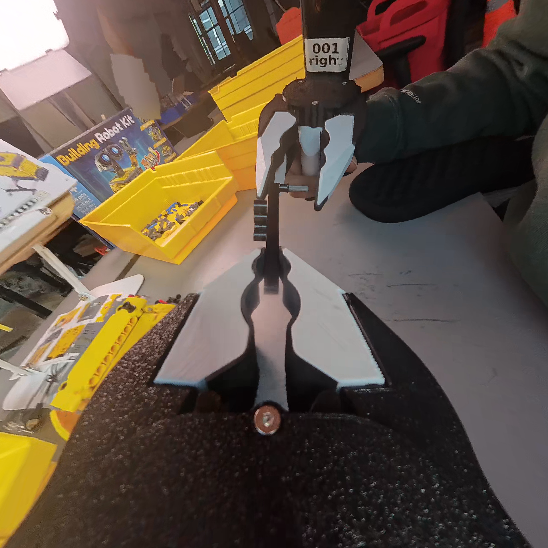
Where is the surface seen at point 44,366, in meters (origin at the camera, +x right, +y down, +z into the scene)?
(-0.342, 0.138, 0.342)

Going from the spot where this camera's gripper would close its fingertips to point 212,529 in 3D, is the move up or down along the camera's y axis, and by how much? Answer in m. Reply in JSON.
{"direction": "down", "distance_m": 0.057}

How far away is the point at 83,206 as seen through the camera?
0.539m

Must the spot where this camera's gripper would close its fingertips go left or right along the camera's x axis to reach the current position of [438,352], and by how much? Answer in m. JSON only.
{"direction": "right", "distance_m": 0.122}

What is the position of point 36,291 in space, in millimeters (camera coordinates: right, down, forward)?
(-1980, 144, 1916)

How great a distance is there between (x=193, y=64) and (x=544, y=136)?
366.8cm

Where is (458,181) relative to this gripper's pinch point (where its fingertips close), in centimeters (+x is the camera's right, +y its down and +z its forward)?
(20.0, -8.6, 9.7)

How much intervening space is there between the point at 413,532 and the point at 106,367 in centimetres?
20.4

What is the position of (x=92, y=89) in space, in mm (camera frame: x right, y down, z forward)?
(-434, -443, 551)

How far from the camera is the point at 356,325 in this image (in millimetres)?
82

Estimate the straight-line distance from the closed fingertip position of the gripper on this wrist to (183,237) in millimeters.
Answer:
284

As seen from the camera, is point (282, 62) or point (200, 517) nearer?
point (200, 517)

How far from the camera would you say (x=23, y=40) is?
46.4cm

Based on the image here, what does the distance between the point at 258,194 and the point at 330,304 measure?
4.77 inches

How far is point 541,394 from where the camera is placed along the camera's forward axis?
136 mm

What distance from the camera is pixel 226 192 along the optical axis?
0.440 m

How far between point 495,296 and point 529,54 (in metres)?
0.250

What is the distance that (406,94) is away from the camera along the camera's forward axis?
263 millimetres

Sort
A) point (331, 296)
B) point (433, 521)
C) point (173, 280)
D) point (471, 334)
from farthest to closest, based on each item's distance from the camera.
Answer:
point (173, 280) > point (471, 334) > point (331, 296) > point (433, 521)

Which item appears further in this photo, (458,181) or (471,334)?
(458,181)

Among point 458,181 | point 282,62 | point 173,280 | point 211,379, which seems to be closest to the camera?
point 211,379

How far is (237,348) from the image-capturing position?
7.3cm

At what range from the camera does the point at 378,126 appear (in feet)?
0.894

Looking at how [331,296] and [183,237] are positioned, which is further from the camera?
[183,237]

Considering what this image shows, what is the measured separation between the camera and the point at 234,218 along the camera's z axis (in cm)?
44.5

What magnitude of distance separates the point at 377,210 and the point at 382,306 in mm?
127

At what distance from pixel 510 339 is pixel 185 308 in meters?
0.212
